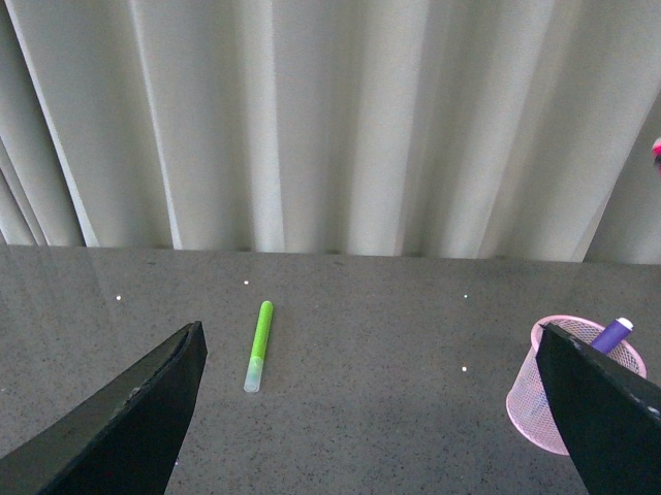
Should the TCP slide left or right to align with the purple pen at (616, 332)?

right

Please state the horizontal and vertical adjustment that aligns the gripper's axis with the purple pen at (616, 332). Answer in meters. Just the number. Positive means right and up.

(0.219, -0.148)

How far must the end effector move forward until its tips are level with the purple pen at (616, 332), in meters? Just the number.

0.172

